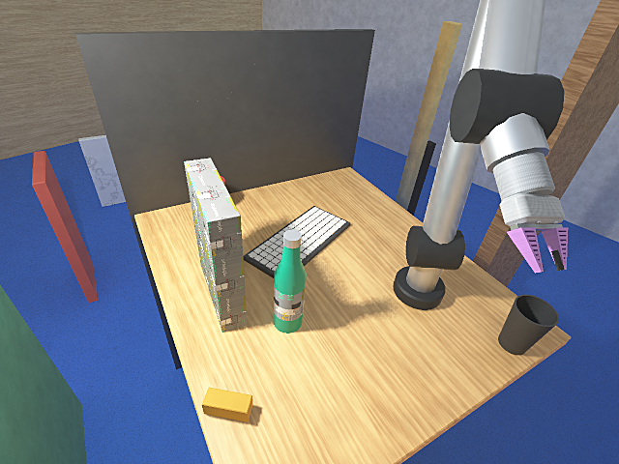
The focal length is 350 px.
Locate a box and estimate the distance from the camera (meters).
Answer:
[219, 241], 0.559 meters

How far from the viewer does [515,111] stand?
395 millimetres

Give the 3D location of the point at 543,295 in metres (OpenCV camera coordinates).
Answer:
(1.307, 0.354, 1.960)

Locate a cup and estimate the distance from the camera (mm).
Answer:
[523,329], 656 mm

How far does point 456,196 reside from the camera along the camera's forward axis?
2.135ft

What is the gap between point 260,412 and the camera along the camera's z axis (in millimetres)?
583

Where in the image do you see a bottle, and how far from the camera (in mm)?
(289, 285), 623 mm

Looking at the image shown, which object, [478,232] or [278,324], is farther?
[478,232]

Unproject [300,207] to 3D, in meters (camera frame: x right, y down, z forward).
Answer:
(-0.028, -0.075, 1.067)

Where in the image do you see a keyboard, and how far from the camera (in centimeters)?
(313, 239), 92.4 centimeters

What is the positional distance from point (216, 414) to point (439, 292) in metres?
0.52

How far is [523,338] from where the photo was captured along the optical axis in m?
0.67

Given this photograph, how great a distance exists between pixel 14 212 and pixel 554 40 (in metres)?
3.56

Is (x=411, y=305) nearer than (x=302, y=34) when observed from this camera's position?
Yes

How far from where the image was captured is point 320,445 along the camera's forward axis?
551mm

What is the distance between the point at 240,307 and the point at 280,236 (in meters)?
0.29

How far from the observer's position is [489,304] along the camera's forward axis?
2.654 ft

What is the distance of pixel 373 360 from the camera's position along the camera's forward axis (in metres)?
0.68

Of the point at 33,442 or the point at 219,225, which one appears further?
the point at 33,442

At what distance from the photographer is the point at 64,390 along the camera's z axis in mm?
1175

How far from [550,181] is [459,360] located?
433 millimetres
